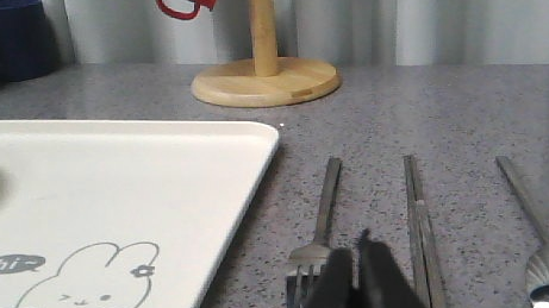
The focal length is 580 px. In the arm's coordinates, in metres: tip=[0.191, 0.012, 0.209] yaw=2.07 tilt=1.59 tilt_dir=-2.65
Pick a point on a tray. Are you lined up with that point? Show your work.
Tray: pixel (105, 220)
Going straight down, the gripper lands: below the image
Gap right in the image ~ -0.152 m
Gap up in the image ~ 0.208 m
Image right, in the arm's axes = (cos(yaw), sin(yaw)) = (cos(2.07), sin(2.07)) = (-0.479, 0.878)
Image up, in the arm's axes = (-sin(yaw), cos(yaw)) = (-0.878, -0.479)
Move = gap right * image right + gap up * image up = -0.152 * (-0.479, 0.878) + 0.208 * (-0.878, -0.479) = (-0.110, -0.233) m
New position = tip + move = (0.191, 0.012) + (-0.110, -0.233) = (0.081, -0.221) m
Length of the move = sqrt((-0.110)**2 + (-0.233)**2) = 0.258 m
Lined up (within 0.02 m)? 0.258 >= 0.02, so no
